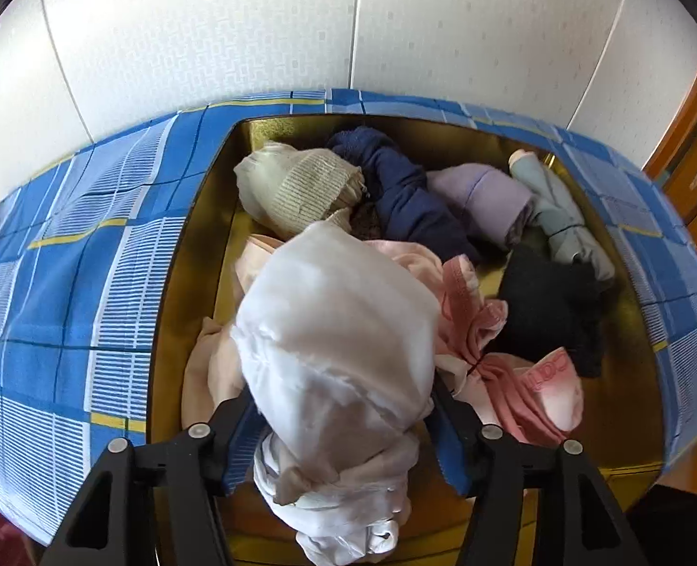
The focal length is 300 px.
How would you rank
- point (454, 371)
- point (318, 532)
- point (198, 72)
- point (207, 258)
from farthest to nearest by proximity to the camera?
point (198, 72), point (207, 258), point (454, 371), point (318, 532)

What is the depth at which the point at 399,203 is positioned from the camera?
18.6 cm

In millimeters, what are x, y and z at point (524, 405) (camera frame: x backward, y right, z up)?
(-109, 81, -55)

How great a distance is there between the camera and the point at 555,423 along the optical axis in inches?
4.08

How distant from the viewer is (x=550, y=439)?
10.3cm

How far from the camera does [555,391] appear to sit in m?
0.11

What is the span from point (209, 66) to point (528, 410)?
0.49m

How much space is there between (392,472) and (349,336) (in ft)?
0.16

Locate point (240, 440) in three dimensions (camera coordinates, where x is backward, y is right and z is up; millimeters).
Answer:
(-72, -31, -45)

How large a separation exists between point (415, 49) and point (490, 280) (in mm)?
341

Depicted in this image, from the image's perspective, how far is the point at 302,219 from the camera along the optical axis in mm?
183

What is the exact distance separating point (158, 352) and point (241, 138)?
0.19 m

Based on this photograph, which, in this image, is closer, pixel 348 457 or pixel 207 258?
pixel 348 457

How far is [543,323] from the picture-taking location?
5.40 inches

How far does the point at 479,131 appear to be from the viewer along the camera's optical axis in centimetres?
22.0

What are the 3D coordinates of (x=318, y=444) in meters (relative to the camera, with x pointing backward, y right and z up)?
(-0.076, -0.009, -0.046)

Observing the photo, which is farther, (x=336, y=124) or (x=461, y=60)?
(x=461, y=60)

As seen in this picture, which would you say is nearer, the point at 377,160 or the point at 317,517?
the point at 317,517

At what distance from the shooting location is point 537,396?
0.11m

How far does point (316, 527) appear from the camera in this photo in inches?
3.07

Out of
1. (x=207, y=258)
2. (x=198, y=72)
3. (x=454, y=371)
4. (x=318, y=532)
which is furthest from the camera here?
(x=198, y=72)

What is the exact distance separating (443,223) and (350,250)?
101 mm
